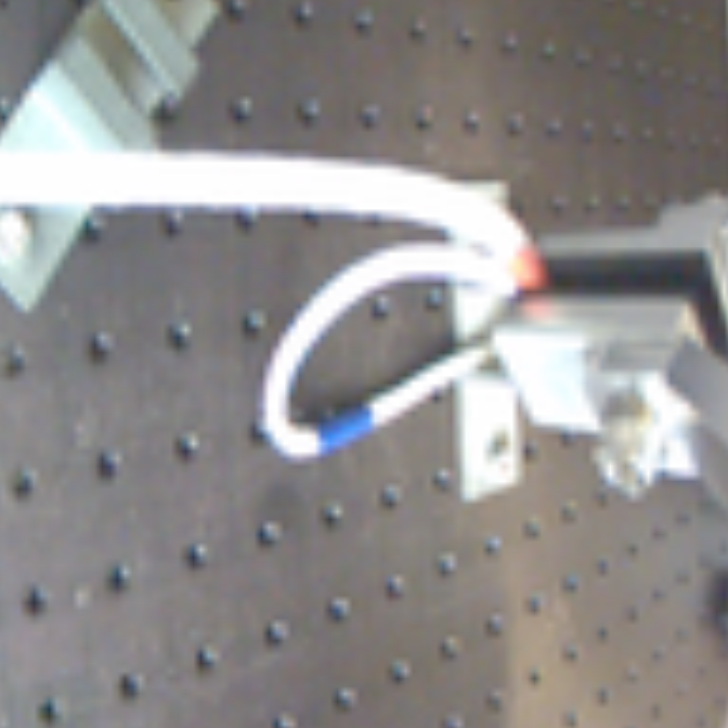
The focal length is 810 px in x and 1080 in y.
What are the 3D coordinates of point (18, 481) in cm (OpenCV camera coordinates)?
(-9.5, 2.5, 20.7)

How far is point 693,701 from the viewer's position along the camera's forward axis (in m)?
0.44

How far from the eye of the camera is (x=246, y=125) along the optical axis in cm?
24.7

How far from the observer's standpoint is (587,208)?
36.0 centimetres

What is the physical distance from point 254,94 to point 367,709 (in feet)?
0.55

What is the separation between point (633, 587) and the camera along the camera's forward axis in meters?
0.39

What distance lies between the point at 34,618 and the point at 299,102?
0.15 metres

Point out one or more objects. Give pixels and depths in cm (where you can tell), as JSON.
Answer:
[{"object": "cable", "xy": [231, 200]}, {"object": "clip", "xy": [504, 428], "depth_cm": 31.8}]

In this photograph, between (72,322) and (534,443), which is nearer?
(72,322)

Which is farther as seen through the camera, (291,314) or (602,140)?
(602,140)

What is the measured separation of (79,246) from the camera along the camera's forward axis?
216 millimetres

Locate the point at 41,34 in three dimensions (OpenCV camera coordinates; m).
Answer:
(-0.090, -0.068, 0.206)

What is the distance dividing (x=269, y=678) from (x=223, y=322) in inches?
3.53

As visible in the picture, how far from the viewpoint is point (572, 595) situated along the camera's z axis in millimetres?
357

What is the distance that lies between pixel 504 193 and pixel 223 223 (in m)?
0.12

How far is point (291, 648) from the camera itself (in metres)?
0.26

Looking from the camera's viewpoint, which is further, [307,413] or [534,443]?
[534,443]

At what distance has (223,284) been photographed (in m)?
0.24
